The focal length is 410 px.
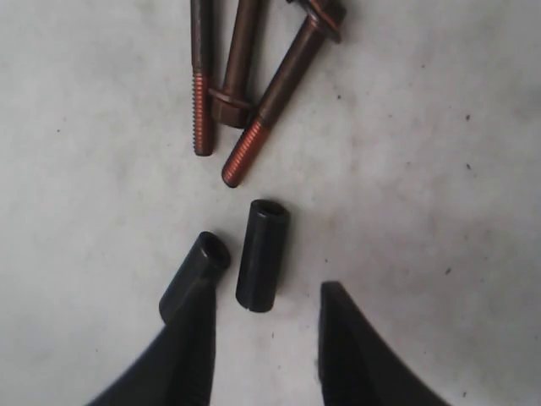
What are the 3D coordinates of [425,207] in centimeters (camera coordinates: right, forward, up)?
(5.6, 15.8, -0.9)

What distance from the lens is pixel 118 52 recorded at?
173mm

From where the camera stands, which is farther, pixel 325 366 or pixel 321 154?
pixel 321 154

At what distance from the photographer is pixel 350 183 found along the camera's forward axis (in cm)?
16.2

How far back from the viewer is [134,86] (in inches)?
6.93

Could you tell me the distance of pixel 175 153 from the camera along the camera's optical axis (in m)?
0.180

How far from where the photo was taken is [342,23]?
0.147m

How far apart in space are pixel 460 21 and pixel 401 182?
2.26 inches

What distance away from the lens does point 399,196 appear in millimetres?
159

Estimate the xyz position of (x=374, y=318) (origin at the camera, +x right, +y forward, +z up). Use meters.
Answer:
(0.041, 0.179, -0.057)

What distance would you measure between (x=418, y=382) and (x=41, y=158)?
0.607ft

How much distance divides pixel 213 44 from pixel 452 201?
0.354 feet

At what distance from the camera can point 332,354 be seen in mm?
102

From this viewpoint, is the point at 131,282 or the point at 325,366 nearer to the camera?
the point at 325,366

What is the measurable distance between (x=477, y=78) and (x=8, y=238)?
22.6 cm

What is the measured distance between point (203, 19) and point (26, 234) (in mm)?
141

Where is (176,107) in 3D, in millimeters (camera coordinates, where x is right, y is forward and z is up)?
(-42, 175, 32)

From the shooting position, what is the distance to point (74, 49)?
177 mm

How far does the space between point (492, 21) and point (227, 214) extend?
0.396ft

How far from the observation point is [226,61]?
0.538ft

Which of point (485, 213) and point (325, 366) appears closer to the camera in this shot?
point (325, 366)
